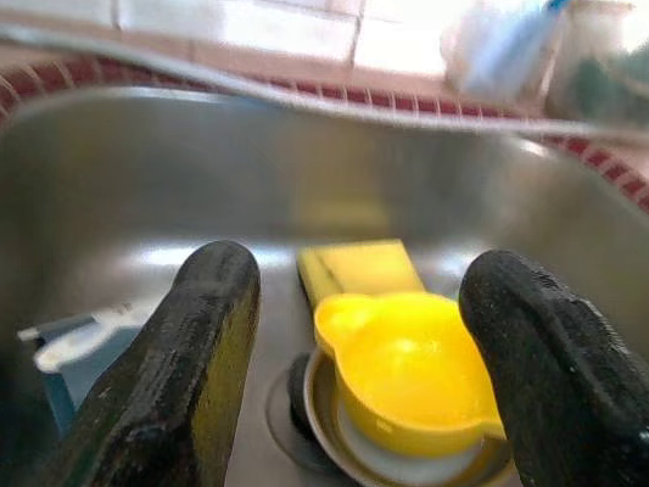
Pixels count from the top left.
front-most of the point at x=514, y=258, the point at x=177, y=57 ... The point at x=514, y=258.
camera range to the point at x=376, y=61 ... 42.4 centimeters.
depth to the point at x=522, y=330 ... 7.9 centimeters.
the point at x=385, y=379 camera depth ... 32.0 centimeters.
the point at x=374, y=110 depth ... 35.7 centimeters.
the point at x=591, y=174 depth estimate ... 36.6 centimeters.
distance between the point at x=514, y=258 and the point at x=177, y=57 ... 31.4 centimeters.
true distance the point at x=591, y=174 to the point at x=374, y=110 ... 17.1 centimeters.
